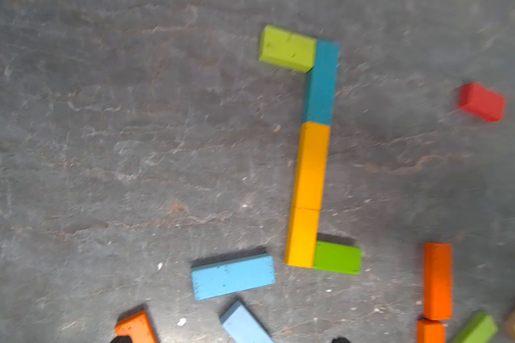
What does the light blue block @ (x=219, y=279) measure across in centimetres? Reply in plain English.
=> I'd put it at 3.0 cm.
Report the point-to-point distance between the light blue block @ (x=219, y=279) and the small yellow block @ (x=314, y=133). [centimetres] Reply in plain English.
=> Around 18.2 cm, point to point.
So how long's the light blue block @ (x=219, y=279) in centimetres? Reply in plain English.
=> Roughly 8.7 cm.
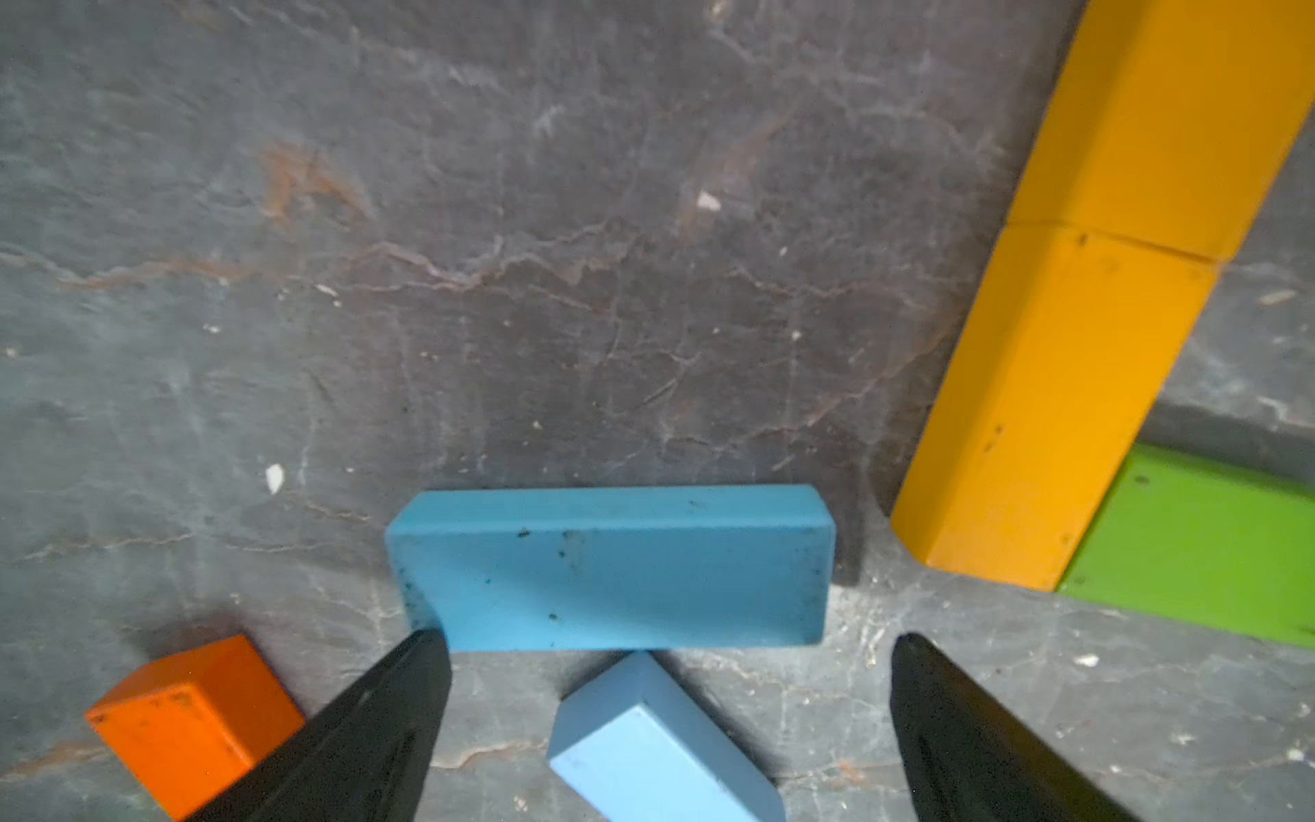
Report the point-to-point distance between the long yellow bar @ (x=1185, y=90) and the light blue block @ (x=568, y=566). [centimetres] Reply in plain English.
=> Around 12.2 cm, point to point.
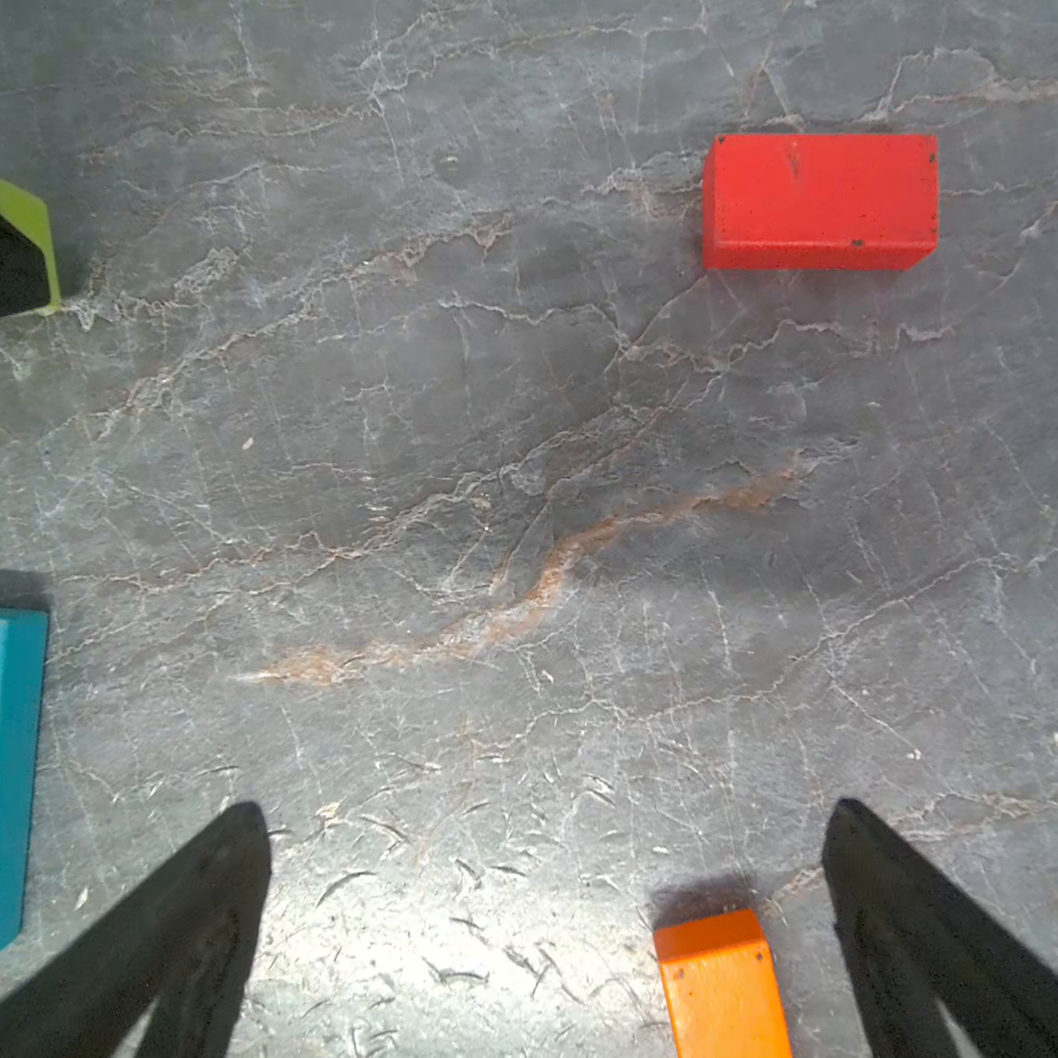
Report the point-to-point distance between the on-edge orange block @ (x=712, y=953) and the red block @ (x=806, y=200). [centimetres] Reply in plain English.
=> Around 19.0 cm, point to point.
